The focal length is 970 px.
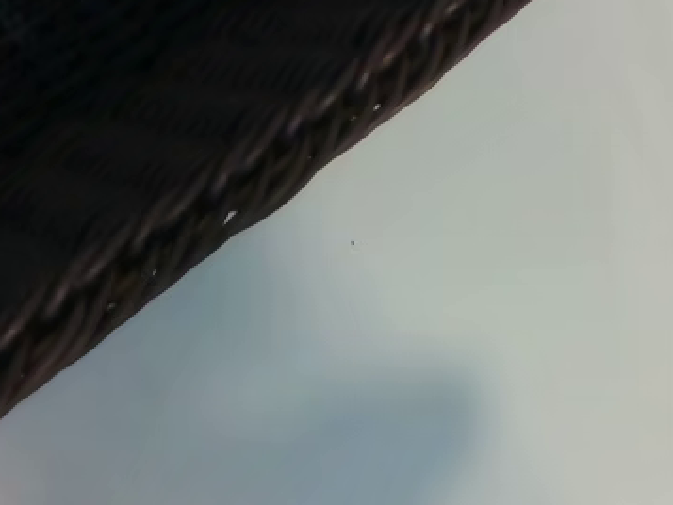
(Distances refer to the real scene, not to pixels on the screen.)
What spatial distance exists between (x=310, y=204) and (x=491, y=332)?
77mm

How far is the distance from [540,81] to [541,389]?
0.344 feet

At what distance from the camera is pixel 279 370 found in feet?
0.959

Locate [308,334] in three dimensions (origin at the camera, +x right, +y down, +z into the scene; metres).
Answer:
(-0.008, 0.025, 0.295)

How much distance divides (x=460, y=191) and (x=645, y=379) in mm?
106

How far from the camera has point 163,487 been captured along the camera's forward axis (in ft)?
0.921

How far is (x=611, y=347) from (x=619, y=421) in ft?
0.091

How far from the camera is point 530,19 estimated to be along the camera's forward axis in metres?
0.319

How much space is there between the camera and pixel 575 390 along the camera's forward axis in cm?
33.7

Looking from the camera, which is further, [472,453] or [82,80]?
[472,453]

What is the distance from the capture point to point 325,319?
0.975 ft

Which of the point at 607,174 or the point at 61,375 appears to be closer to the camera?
the point at 61,375

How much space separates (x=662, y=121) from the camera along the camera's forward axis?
0.346 meters

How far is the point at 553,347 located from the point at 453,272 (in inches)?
1.94

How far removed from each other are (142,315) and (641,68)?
0.192 m

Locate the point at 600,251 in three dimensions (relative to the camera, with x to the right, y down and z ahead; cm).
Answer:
(9.3, 0.0, 33.8)

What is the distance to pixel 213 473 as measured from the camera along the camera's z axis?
0.286 meters

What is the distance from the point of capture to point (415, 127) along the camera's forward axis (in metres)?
0.305

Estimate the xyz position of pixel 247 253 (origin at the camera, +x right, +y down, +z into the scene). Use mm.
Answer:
(-25, 0, 286)

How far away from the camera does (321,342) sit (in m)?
0.297
